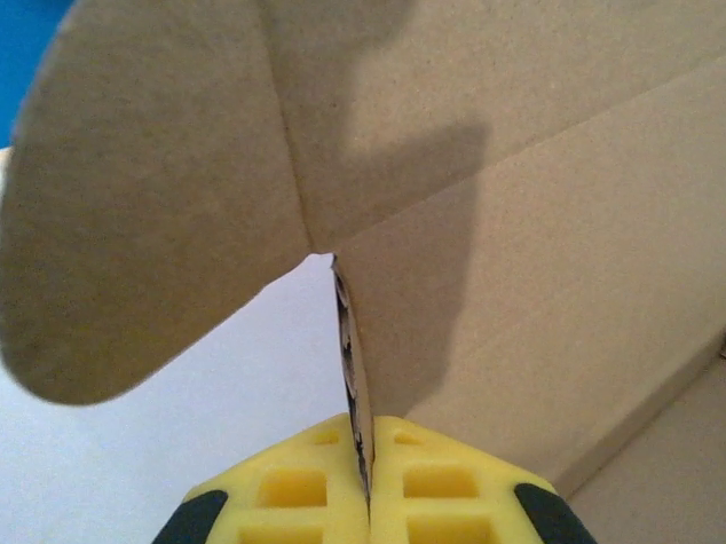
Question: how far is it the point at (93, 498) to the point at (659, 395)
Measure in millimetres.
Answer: I'd say 326 millimetres.

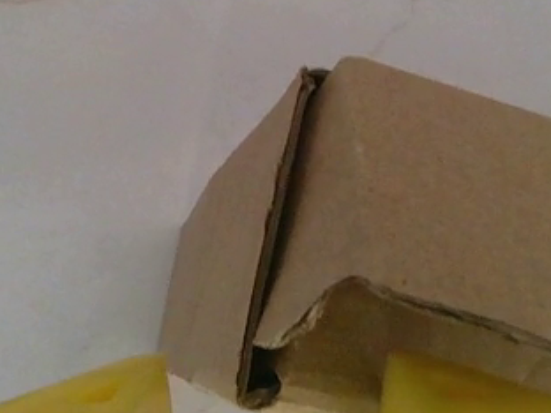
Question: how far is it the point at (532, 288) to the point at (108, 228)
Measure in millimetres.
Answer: I'd say 196 millimetres.

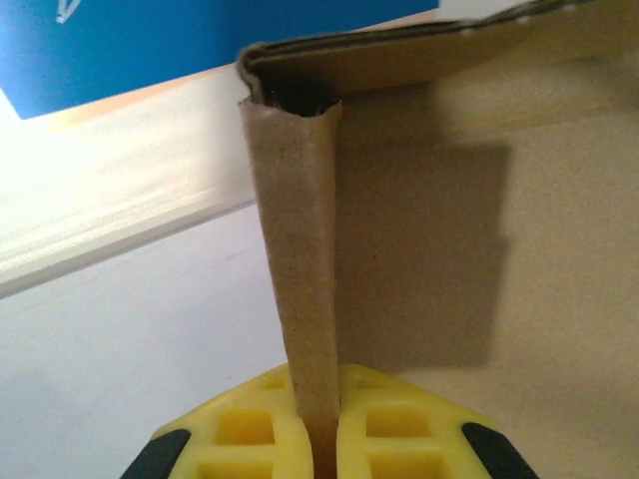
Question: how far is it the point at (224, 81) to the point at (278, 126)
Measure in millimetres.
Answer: I'd say 354 millimetres.

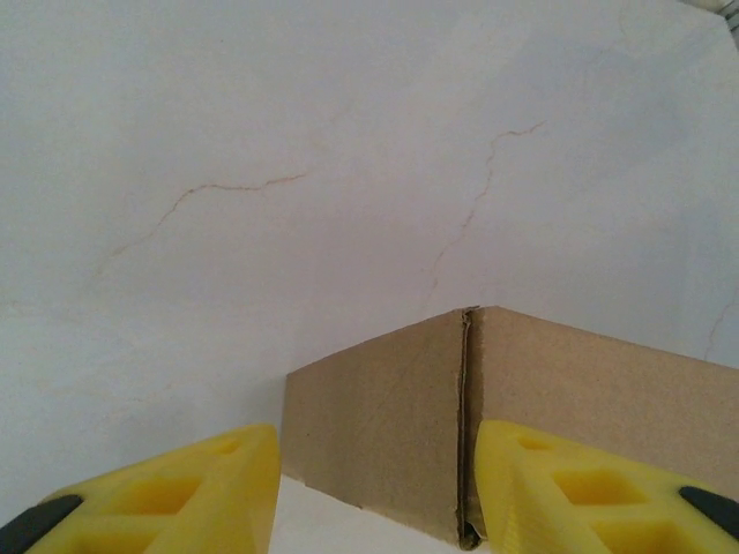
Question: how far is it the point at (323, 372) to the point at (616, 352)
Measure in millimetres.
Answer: I'd say 118 millimetres.

